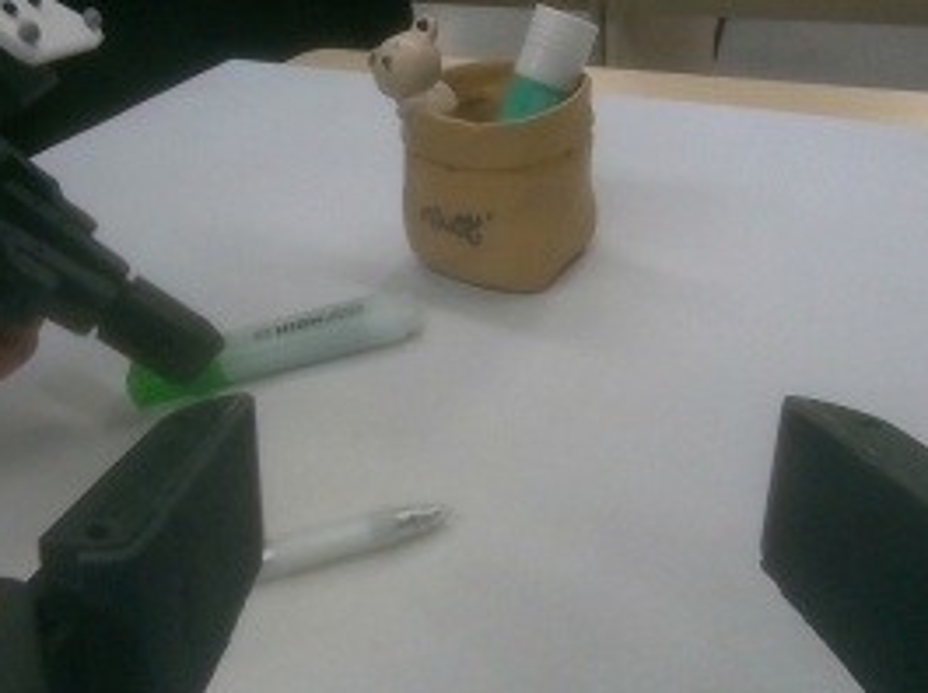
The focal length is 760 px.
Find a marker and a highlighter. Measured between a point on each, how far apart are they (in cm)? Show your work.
Marker: at (369, 323), depth: about 30.8 cm
Highlighter: at (562, 33), depth: about 28.7 cm
Difference across the image: about 13.2 cm
Depth difference = 30.8 - 28.7 = 2.1 cm
Total distance = sqrt(difference across the image^2 + depth difference^2) = sqrt(13.2^2 + 2.1^2) = 13.4 cm
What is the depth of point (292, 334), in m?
0.310
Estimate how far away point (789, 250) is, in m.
0.326
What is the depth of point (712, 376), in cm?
27.3
